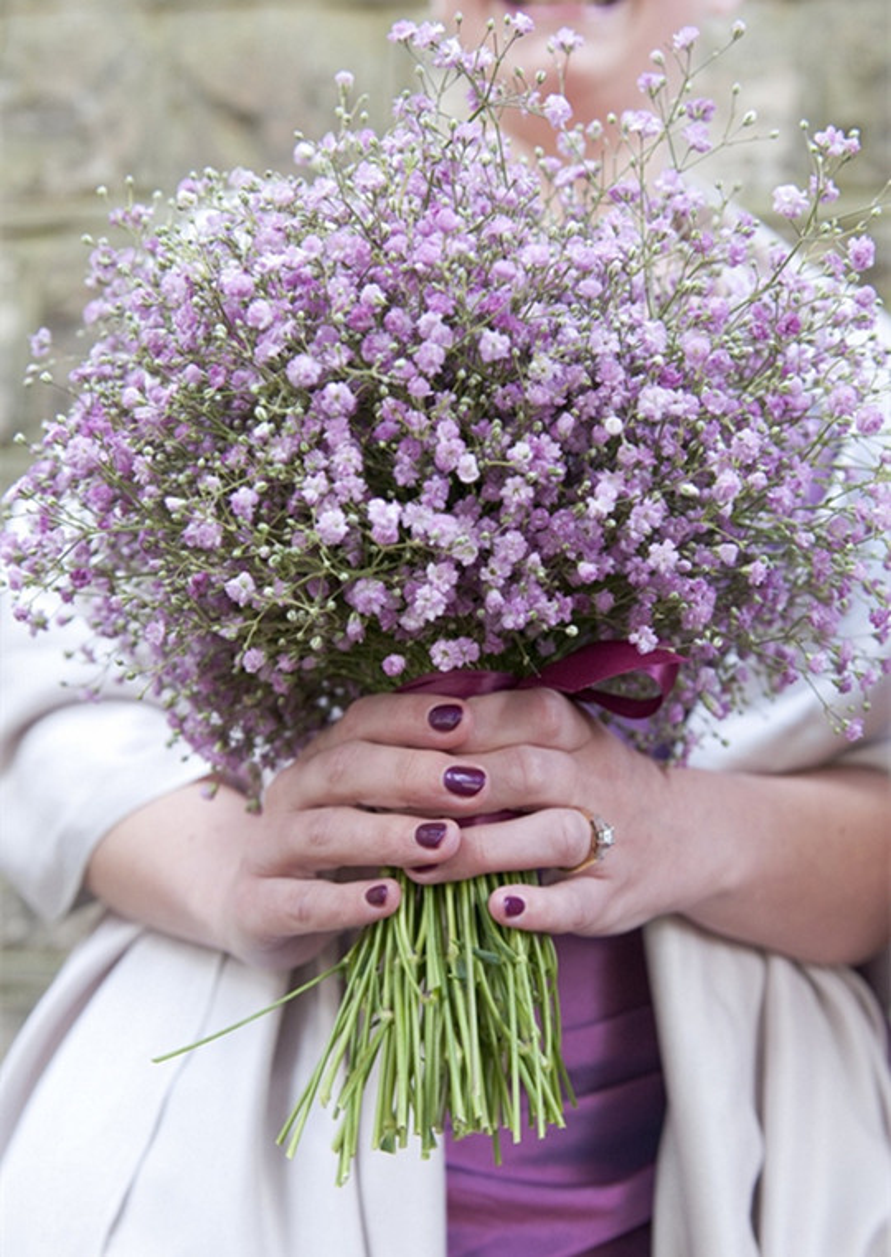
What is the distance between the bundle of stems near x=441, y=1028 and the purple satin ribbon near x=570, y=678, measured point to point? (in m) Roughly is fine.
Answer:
0.12 m.
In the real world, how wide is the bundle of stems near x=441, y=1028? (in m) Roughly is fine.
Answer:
0.08 m.
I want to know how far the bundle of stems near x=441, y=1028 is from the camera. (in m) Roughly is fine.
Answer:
0.65 m.
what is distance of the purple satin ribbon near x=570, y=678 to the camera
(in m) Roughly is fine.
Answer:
0.68 m.
